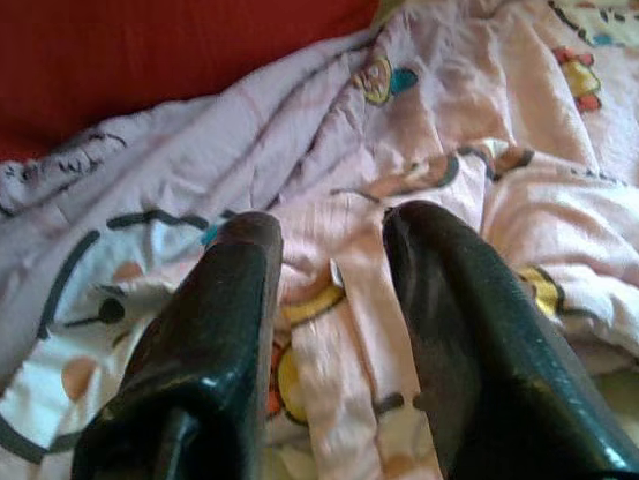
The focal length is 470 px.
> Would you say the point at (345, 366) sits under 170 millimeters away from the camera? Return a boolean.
False
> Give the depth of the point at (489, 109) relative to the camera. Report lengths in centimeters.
About 49.0 centimeters
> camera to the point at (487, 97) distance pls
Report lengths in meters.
About 0.507 meters
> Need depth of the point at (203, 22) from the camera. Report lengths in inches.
About 15.5 inches
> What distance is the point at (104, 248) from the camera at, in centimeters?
About 33.8 centimeters
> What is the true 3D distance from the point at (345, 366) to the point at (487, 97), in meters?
About 0.366 meters
